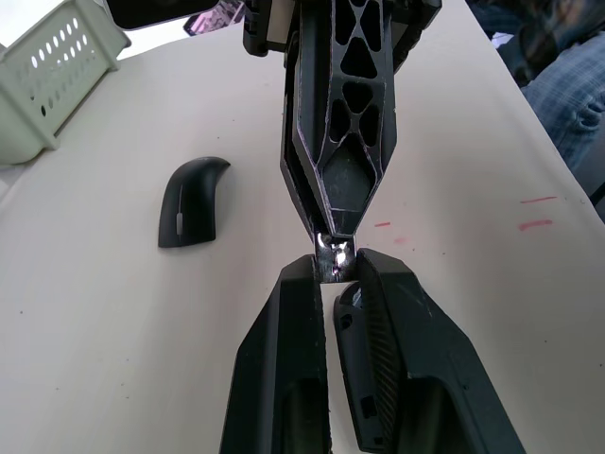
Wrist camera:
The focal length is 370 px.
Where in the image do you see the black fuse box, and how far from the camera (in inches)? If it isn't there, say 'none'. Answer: none
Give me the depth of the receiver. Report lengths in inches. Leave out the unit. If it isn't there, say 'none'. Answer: 3.8
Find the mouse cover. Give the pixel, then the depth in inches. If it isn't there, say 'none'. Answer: (193,199), 13.1 inches
